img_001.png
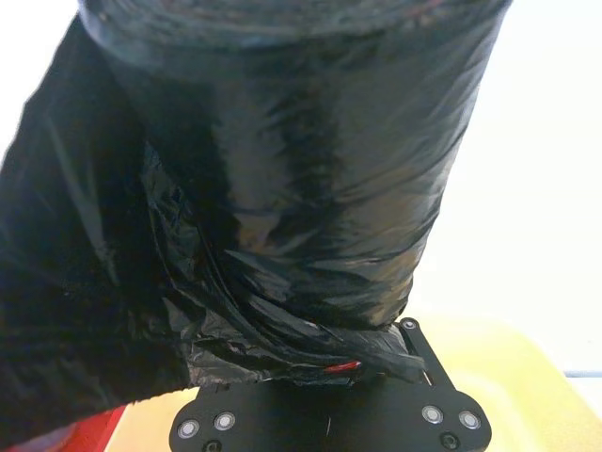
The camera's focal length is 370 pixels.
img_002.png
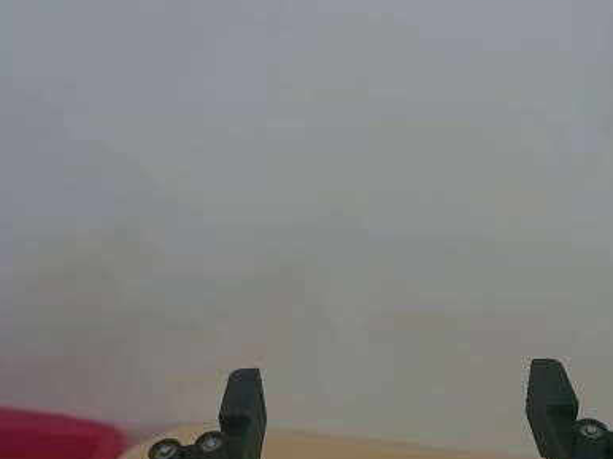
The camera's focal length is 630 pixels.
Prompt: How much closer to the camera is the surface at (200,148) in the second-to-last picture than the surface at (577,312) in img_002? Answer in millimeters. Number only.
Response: 238

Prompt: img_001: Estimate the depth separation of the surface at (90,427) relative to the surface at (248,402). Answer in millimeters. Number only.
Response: 212

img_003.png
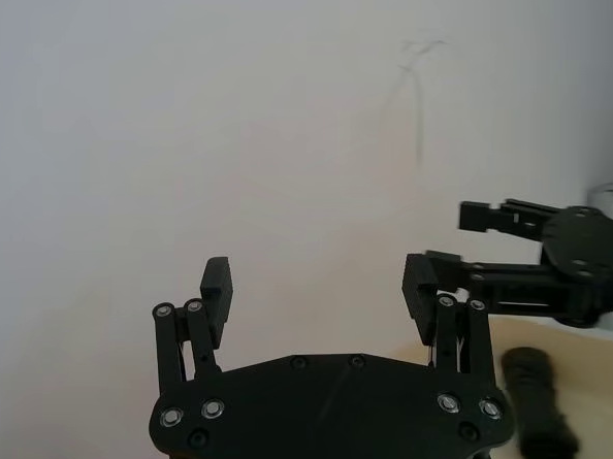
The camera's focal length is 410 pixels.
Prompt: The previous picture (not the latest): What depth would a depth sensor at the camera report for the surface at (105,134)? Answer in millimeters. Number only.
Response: 312

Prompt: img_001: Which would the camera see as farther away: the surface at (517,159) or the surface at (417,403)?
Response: surface at (517,159)

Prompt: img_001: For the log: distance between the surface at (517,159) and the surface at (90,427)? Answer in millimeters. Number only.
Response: 432

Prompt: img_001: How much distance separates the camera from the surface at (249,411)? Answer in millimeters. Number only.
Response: 107

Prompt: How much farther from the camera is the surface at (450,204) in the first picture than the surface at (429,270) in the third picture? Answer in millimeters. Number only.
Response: 163

